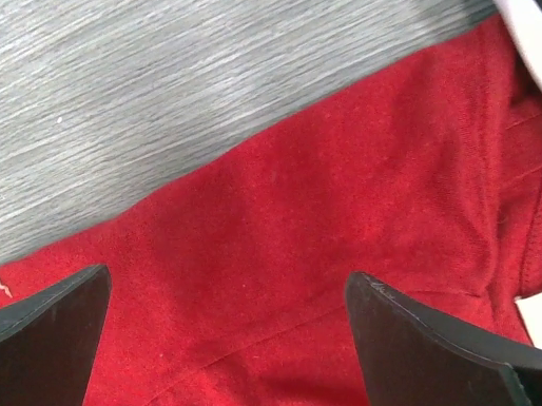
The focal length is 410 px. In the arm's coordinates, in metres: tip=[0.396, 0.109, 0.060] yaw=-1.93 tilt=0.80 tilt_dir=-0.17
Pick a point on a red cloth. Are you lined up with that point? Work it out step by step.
Red cloth: pixel (422, 179)
Going straight down, the gripper lands at: (242, 264)
Error right in the picture ≈ 0.075 m
Error up in the picture ≈ 0.038 m
Picture right, in the arm's axes = (cos(yaw), sin(yaw)) = (cos(-1.93), sin(-1.93)) = (-0.352, -0.936)
Picture up, in the arm's axes = (-sin(yaw), cos(yaw)) = (0.936, -0.352)
Move = error right · picture right + error up · picture up = 0.075 · (-0.352, -0.936) + 0.038 · (0.936, -0.352) = (0.009, -0.084) m
Target = tip + move = (0.396, 0.109) + (0.009, -0.084) = (0.405, 0.025) m
Distance to move = √(0.009² + (-0.084)²) = 0.084 m
Lined up (within 0.02 m)? 0.084 ≥ 0.02, so no
